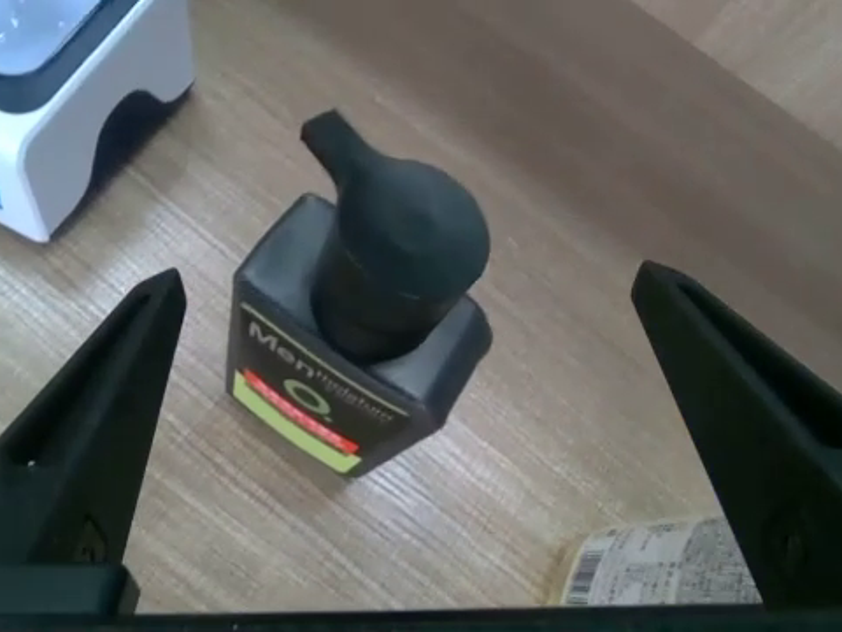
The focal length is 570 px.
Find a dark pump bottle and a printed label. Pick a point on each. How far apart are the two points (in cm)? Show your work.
Dark pump bottle: pixel (360, 332), depth ≈ 13.3 cm
Printed label: pixel (325, 413), depth ≈ 17.9 cm
Gap across the image ≈ 2.9 cm
Depth gap = 17.9 - 13.3 = 4.6 cm
Distance = sqrt(gap across the image^2 + depth gap^2) = sqrt(2.9^2 + 4.6^2) = 5.4 cm
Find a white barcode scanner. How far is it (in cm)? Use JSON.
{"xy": [2, 95], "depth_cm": 19.0}
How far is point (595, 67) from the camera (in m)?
0.342
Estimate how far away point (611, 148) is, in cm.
31.9
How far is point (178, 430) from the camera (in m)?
0.210
